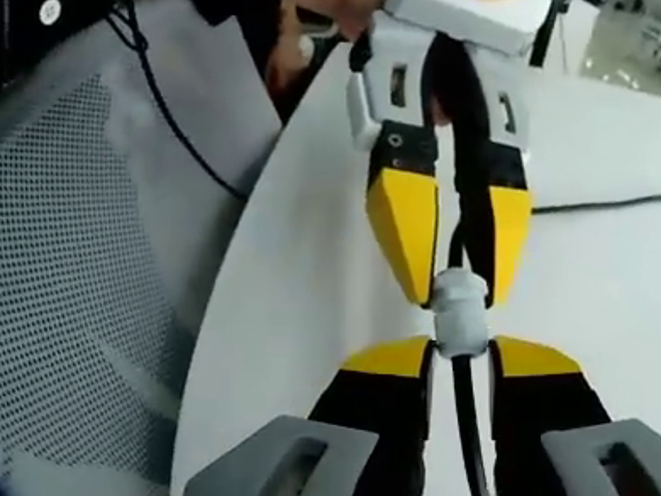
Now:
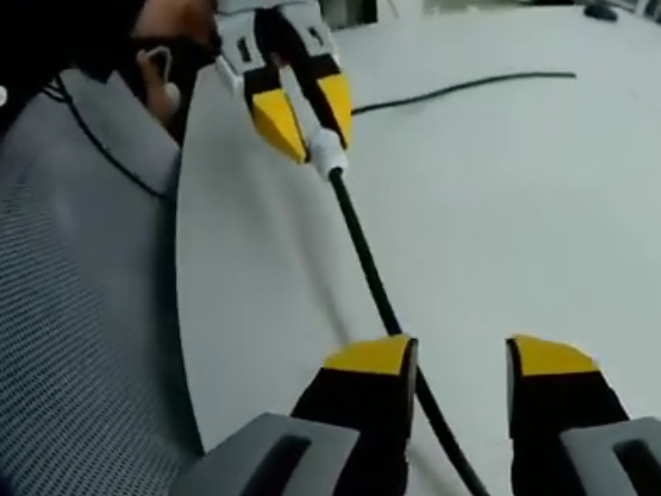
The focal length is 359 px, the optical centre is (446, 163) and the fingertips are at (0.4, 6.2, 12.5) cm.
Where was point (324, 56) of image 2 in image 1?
[511, 149]
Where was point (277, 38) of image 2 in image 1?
[450, 87]
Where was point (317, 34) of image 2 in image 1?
[509, 107]
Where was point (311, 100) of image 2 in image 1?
[463, 202]
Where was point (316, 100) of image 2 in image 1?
[473, 212]
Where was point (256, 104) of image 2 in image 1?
[383, 182]
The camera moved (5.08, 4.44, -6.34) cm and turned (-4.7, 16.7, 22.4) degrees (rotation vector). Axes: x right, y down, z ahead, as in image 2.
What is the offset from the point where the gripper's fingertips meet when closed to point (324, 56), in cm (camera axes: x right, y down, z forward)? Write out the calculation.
In image 1: (511, 149)
Lens distortion: too large to triangulate
Depth by eye ≈ 22.4 cm
Right of the camera ≈ -8.2 cm
Down from the camera ≈ -7.2 cm
Offset = (right, down, depth) − fingertips = (-8.2, -7.2, 22.4) − (0.4, 6.2, 12.5) = (-8.6, -13.4, 9.9) cm
Would closing now pinch that exact spot? no
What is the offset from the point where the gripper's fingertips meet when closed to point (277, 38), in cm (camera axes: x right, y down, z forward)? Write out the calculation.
In image 1: (450, 87)
Lens distortion: too large to triangulate
Depth by eye ≈ 23.1 cm
Right of the camera ≈ -12.4 cm
Down from the camera ≈ -9.2 cm
Offset = (right, down, depth) − fingertips = (-12.4, -9.2, 23.1) − (0.4, 6.2, 12.5) = (-12.8, -15.4, 10.6) cm
Would closing now pinch that exact spot? no
